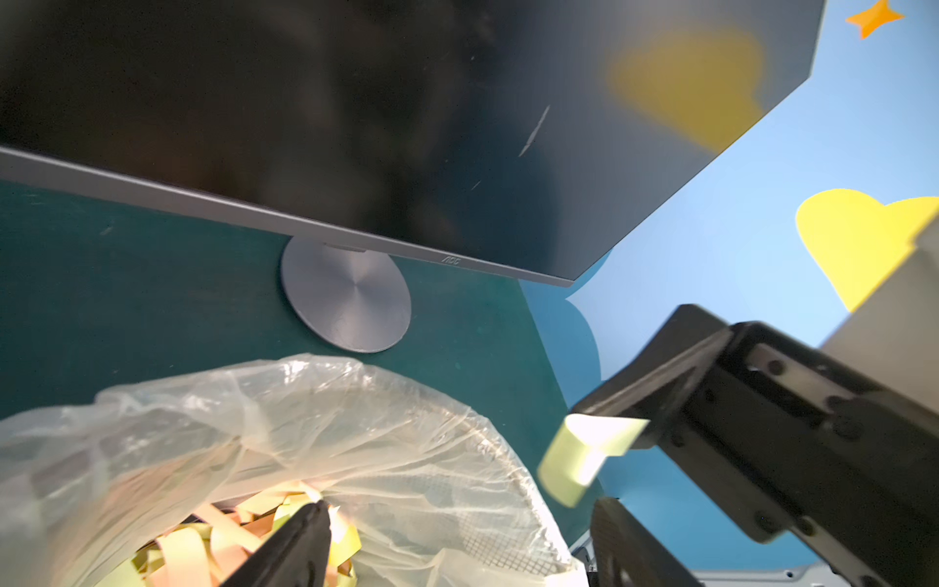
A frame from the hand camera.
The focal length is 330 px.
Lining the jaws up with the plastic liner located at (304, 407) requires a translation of 5.7 cm to the left and 0.8 cm up.
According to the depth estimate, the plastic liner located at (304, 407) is 11.9 cm from the camera.
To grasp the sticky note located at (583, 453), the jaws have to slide right.
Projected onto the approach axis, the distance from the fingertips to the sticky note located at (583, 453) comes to 2.0 cm.
